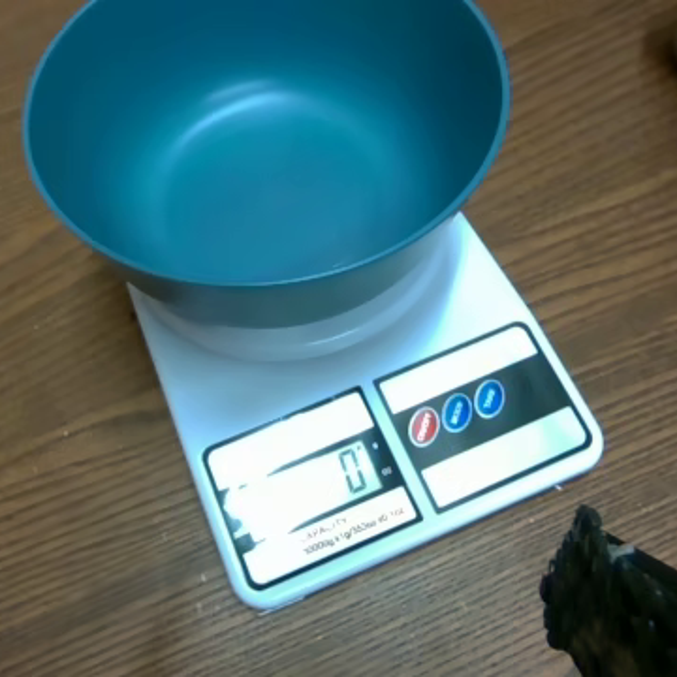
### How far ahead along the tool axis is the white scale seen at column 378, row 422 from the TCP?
The white scale seen at column 378, row 422 is 5.0 in ahead.

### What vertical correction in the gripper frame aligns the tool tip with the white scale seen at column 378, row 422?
The gripper should go 2.4 in down.

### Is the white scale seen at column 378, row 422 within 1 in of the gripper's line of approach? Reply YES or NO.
NO.

